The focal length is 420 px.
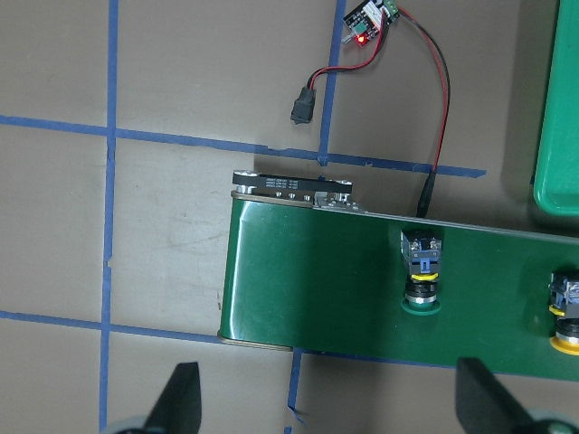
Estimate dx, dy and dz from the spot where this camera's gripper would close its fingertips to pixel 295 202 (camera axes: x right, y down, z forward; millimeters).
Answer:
(-9, -74, 251)

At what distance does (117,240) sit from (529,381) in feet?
1.757

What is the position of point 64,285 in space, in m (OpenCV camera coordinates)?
(-0.277, 0.081, 0.510)

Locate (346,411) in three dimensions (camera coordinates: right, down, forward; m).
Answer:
(0.069, 0.248, 0.538)

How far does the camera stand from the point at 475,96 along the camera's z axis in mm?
458

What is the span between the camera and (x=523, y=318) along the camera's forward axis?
42.9cm

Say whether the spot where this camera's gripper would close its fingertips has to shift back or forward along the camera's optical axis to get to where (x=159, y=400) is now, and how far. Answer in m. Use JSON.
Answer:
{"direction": "back", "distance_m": 0.040}

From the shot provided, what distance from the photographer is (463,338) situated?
0.433m

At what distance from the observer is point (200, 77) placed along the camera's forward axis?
45.9 centimetres

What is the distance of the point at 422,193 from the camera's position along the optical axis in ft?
1.565

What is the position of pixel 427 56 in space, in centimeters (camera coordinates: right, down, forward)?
(14.6, -17.5, 45.1)

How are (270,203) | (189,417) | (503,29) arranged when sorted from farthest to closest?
(503,29) → (270,203) → (189,417)

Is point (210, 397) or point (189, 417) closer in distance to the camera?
point (189, 417)

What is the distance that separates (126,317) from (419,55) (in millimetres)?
458

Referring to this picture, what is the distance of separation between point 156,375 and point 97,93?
0.348 meters

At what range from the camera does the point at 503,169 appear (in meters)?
0.474

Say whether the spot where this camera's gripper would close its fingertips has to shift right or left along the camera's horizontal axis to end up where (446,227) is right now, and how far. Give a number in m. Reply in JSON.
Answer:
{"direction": "right", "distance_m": 0.139}

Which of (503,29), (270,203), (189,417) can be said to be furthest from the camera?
(503,29)

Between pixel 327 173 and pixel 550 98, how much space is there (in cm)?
24.3

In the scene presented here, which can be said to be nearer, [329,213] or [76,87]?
[329,213]

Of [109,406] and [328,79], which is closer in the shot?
[328,79]

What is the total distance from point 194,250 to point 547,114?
414 mm

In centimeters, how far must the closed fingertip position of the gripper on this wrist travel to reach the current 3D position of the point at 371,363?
39.3

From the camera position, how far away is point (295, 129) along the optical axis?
468 millimetres

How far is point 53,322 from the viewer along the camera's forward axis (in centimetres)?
52.1

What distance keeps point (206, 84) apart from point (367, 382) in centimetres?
40.8

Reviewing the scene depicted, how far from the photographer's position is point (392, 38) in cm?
44.8
